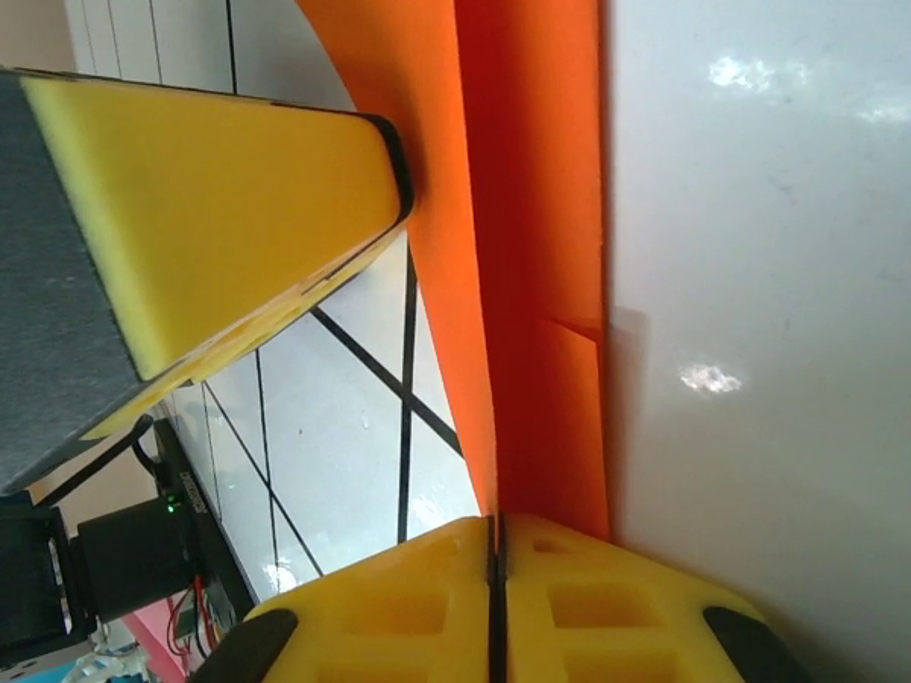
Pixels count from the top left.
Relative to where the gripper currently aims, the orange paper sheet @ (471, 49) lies 0.004 metres left and 0.070 metres up.
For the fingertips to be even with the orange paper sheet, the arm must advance 0.011 metres.
